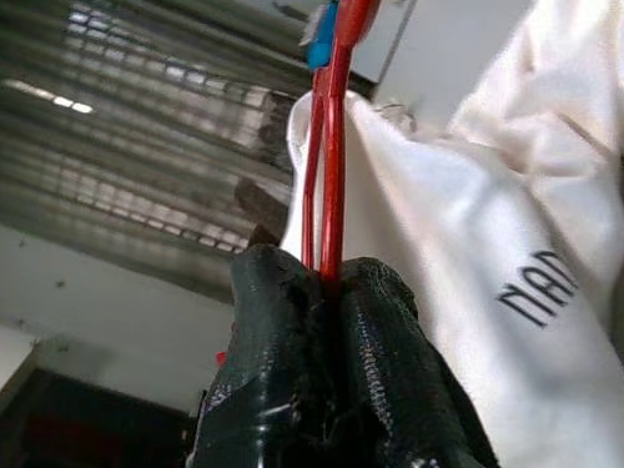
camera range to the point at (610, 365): 17.8 cm
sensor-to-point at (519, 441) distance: 17.5 cm
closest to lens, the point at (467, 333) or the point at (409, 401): the point at (409, 401)
